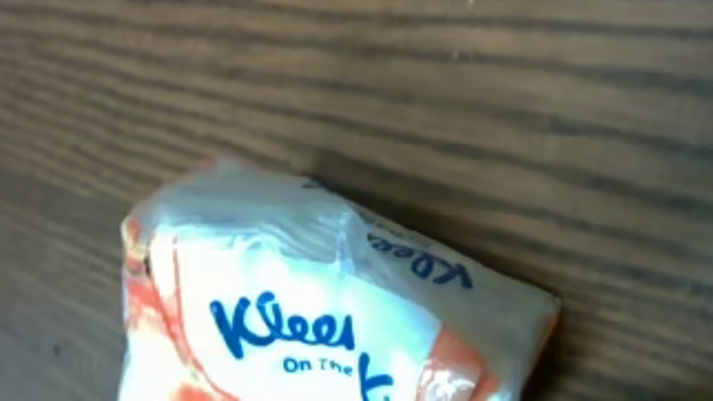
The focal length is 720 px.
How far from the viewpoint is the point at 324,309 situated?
9.0cm

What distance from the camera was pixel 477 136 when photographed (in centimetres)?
9.7

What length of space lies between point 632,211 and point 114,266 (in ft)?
0.39

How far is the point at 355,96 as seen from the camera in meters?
0.11

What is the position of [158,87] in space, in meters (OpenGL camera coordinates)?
(-0.038, 0.022, -0.145)

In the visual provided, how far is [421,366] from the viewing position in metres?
0.09

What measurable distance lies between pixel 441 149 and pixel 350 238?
1.9 centimetres

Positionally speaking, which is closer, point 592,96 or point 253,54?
point 592,96

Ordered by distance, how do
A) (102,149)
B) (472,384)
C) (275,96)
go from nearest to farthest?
1. (472,384)
2. (275,96)
3. (102,149)

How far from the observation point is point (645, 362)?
84 millimetres

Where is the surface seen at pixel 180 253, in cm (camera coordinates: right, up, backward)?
(-2.4, -0.8, -10.1)

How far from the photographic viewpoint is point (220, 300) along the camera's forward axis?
0.10 meters

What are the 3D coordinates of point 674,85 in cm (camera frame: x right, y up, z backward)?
(3.5, 1.3, -7.9)

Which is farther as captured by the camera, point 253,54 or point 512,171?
point 253,54

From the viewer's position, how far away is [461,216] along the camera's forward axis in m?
0.10

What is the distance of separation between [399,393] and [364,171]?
38mm

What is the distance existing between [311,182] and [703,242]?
57 mm

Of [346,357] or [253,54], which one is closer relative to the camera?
[346,357]

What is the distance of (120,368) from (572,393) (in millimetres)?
115

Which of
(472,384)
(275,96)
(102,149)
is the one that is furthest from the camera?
(102,149)

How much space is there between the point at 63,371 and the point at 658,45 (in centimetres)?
16.7

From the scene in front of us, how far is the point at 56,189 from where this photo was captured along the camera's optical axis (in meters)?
0.18

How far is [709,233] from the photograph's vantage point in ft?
0.25
